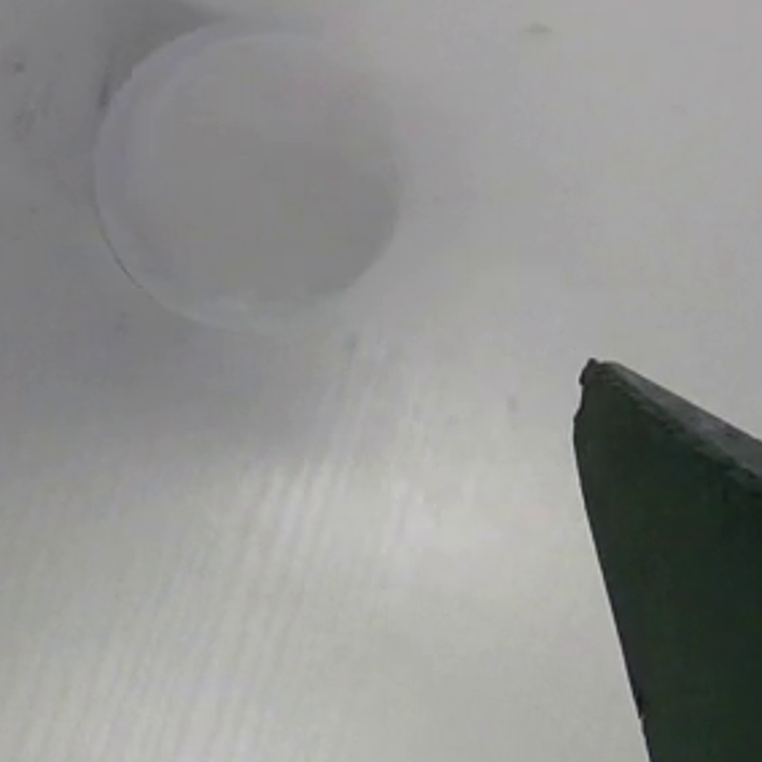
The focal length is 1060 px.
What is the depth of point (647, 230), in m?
0.245
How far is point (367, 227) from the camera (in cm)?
23.5
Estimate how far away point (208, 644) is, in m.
0.234
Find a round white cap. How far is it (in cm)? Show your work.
Pixel: (249, 170)
Edges: (92, 175), (399, 175)
Apparent span = 399 - 92 = 307 px
Physical span ≈ 6.8 cm
Depth = focal length · physical span / apparent span = 1060 · 6.8 / 307 = 23.5 cm
